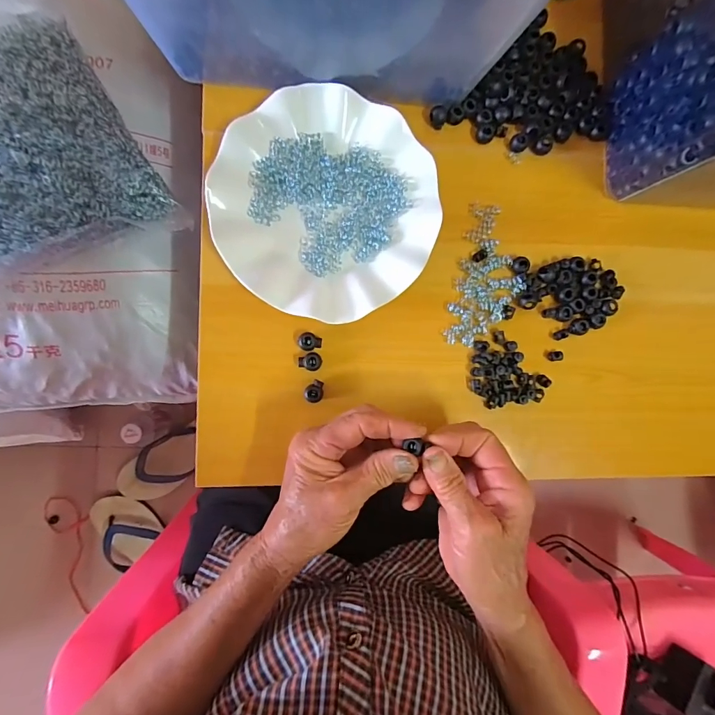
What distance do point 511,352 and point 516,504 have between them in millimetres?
144

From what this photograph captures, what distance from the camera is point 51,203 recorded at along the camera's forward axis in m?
0.355

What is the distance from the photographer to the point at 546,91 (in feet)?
1.181

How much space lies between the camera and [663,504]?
895 millimetres

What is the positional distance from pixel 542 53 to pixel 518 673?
0.506 m

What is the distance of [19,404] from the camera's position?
43.9cm

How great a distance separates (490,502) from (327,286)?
0.202 metres

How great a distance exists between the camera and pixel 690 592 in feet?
1.970

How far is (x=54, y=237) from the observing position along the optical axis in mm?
365

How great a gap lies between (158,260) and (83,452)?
53.0 cm

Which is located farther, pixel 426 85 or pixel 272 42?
pixel 426 85

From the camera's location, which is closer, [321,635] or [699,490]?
[321,635]

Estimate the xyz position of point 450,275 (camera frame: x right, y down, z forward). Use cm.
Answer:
(8.4, -7.4, 36.4)

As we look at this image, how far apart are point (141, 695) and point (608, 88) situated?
24.39 inches

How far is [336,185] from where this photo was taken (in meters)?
0.341

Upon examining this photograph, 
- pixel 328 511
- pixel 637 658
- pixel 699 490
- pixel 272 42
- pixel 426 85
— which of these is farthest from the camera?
pixel 699 490

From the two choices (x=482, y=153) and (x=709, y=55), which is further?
(x=482, y=153)

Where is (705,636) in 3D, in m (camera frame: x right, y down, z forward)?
(0.508, 0.407, 0.589)

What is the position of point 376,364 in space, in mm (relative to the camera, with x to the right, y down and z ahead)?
(17, 6, 352)

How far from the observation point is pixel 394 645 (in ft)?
0.956

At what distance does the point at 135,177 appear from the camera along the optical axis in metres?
0.376

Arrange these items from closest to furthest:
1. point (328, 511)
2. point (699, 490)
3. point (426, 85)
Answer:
point (328, 511), point (426, 85), point (699, 490)

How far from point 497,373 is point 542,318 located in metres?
0.070
